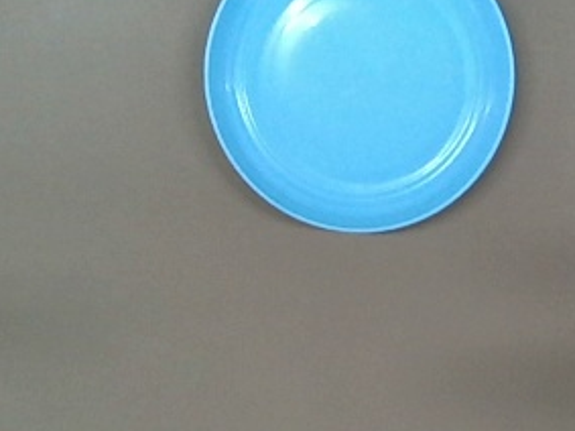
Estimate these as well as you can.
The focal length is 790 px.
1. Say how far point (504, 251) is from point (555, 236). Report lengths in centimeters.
4
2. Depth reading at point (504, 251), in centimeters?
53
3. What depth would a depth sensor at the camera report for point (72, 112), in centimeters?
55
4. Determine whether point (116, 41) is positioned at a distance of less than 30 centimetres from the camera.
no
